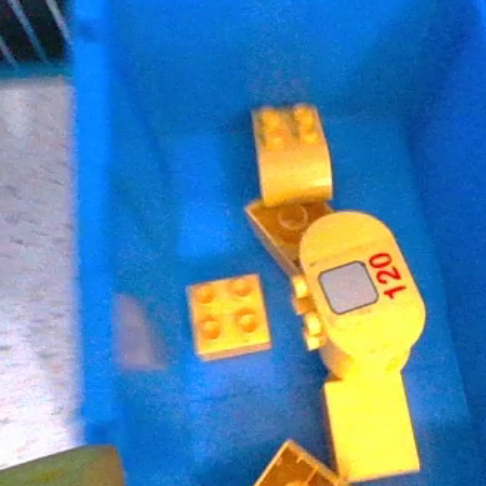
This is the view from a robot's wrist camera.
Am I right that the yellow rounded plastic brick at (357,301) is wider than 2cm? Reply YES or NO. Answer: YES
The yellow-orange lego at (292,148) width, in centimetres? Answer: 3.3cm
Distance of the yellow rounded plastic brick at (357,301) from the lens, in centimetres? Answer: 21.1cm
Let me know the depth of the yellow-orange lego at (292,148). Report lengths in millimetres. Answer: 262mm
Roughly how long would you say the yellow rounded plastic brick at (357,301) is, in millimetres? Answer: 63mm
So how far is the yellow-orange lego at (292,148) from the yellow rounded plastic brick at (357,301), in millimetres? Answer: 87mm
